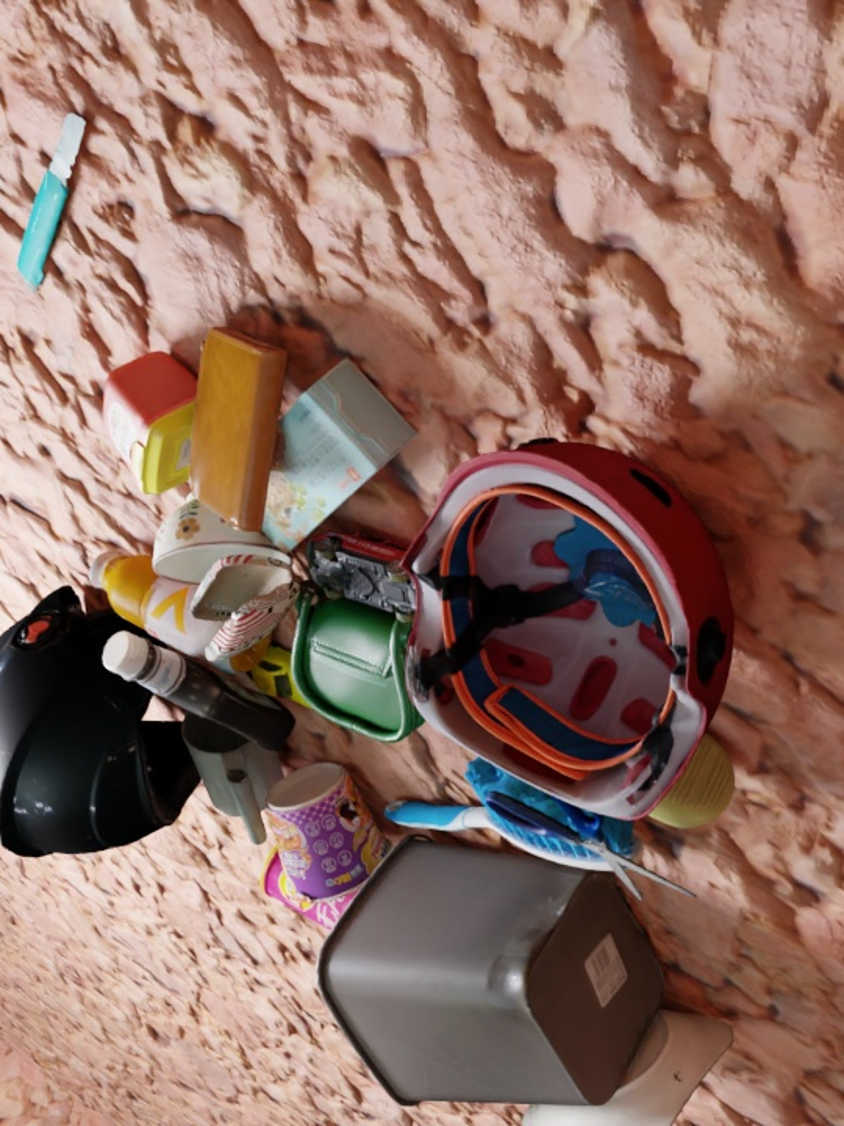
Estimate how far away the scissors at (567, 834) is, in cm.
105.9
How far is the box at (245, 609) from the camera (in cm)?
116.4
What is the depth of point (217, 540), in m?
1.134
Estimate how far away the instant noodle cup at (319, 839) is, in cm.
136.7
